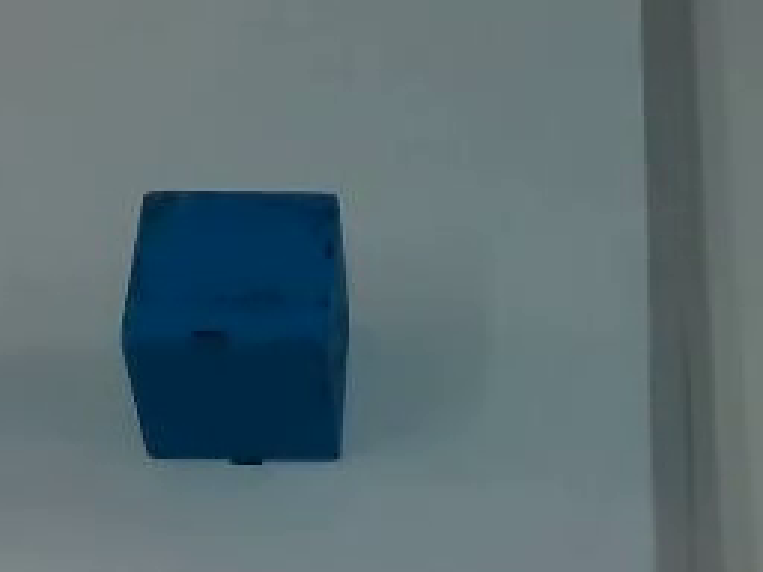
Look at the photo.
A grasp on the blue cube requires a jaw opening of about 2.1in.
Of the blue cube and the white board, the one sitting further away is the white board.
